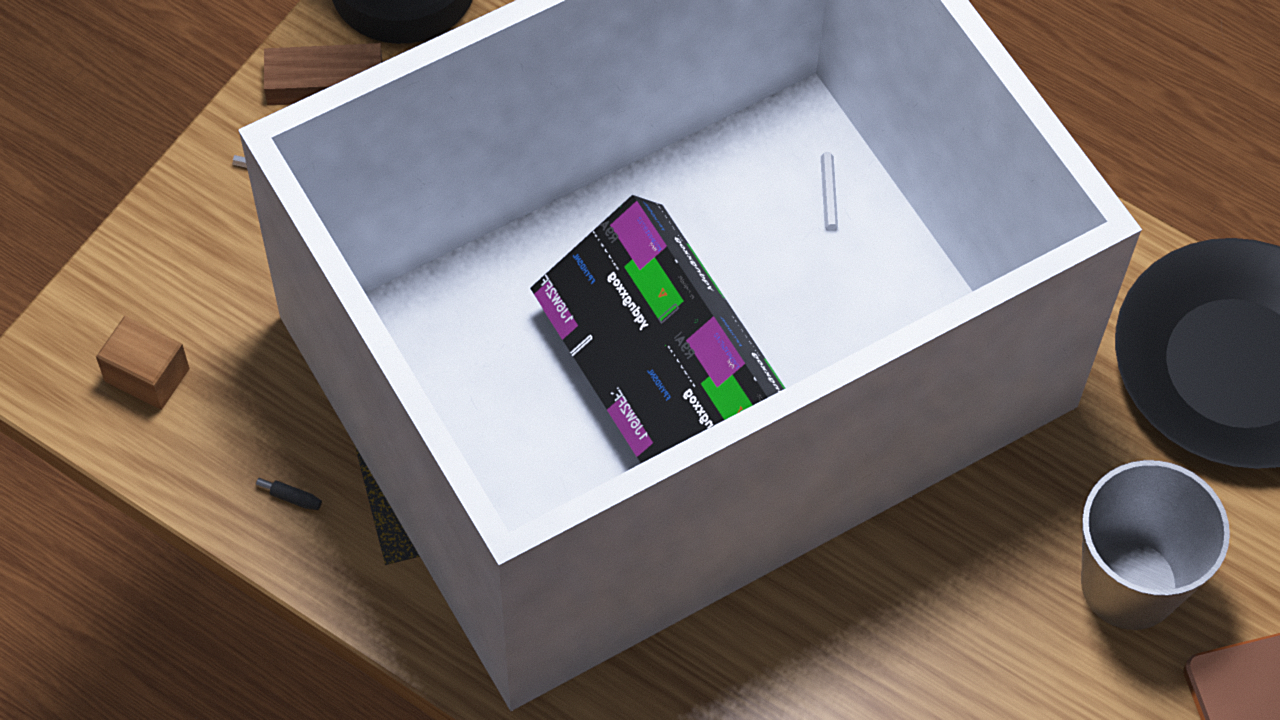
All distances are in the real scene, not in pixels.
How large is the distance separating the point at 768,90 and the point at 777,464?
0.369 metres

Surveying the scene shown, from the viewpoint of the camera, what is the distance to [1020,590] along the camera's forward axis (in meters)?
1.615

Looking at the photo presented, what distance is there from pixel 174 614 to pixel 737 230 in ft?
2.713

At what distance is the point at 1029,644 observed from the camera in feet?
5.248

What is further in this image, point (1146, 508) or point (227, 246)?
point (227, 246)

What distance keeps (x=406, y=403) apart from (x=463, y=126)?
0.237 metres

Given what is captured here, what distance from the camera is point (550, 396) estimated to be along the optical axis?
1.666 metres

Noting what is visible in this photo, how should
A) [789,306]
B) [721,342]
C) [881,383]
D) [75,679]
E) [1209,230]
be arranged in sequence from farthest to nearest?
1. [1209,230]
2. [75,679]
3. [789,306]
4. [721,342]
5. [881,383]

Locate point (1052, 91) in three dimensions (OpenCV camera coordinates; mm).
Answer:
(396, -258, 2593)

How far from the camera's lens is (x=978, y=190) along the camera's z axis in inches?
63.80

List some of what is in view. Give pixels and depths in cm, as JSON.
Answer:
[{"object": "box", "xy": [653, 330], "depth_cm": 161.8}, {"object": "cup", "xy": [1149, 542], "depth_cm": 162.2}]

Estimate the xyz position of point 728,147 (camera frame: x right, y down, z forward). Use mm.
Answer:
(57, -138, 1750)

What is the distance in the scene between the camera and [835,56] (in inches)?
68.15

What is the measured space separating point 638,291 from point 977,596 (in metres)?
0.273

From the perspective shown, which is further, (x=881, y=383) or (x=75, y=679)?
(x=75, y=679)

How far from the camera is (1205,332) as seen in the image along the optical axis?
5.553ft

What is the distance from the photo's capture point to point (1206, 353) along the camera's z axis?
1686 mm

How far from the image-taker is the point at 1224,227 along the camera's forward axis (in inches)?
99.50
